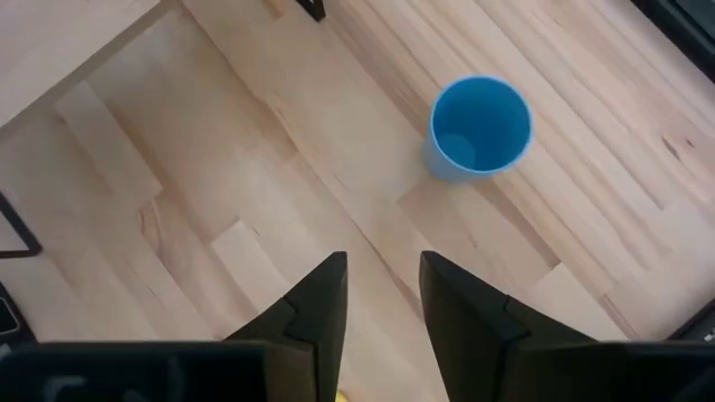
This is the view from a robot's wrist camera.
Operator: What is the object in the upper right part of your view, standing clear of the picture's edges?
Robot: It is a blue cup.
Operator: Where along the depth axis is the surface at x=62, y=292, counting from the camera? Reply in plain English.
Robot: It's 0.377m away.
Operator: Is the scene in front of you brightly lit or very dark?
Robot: Brightly lit
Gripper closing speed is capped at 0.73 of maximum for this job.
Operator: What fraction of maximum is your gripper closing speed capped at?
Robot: 0.73 of maximum
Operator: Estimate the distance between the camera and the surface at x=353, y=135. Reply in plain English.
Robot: 0.386m, roughly.
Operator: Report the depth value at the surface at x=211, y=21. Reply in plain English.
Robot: That's 0.410m.
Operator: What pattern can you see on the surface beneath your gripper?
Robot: Wood grain in joined strips
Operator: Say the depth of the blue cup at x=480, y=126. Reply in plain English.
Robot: About 0.347m from the camera.
